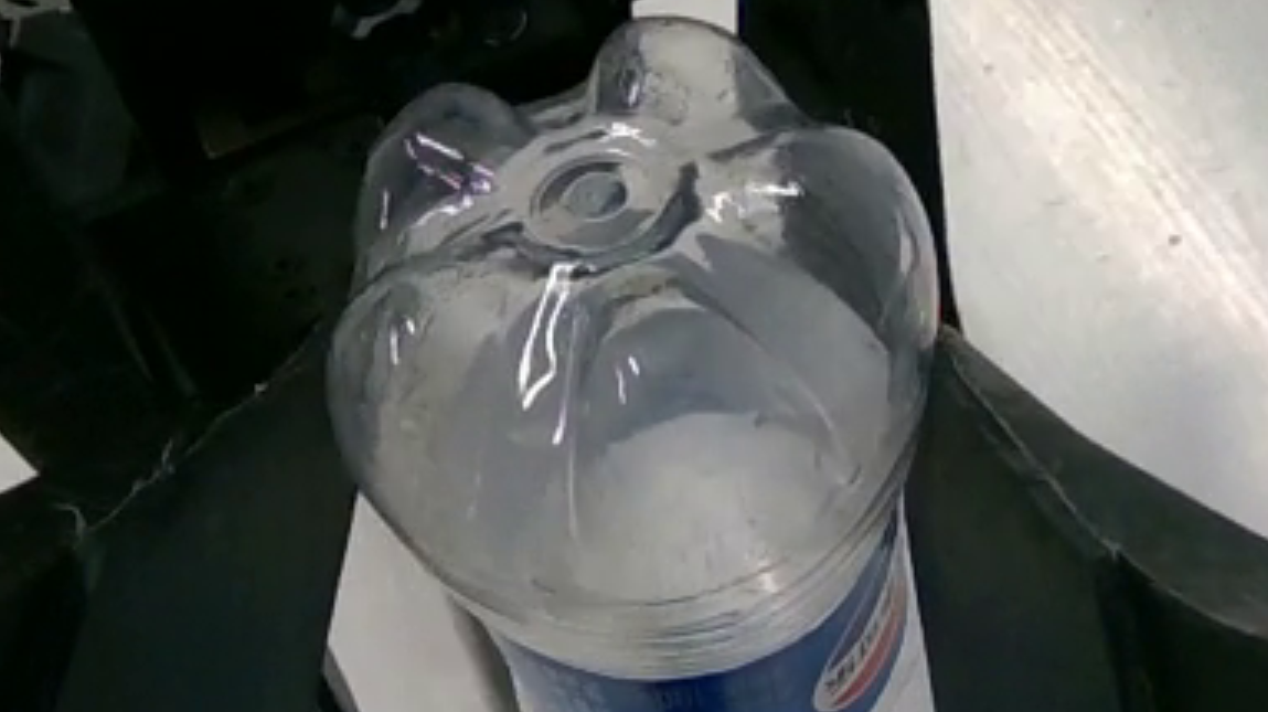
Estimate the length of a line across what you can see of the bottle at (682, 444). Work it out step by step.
Physical size ≈ 5.8 cm
Edges: (337, 416), (908, 463)
Size in the image = sqrt((908 - 337)^2 + (463 - 416)^2) = 573 px
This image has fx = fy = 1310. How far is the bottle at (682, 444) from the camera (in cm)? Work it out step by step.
Distance from the camera = focal length * physical size / size in the image = 1310 * 5.8 / 573 = 13.3 cm
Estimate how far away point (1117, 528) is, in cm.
8.7
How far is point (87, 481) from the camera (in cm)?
9.7
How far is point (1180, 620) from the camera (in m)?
0.067
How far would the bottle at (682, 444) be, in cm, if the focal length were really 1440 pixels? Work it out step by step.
Distance from the camera = focal length * physical size / size in the image = 1440 * 5.8 / 573 = 14.6 cm
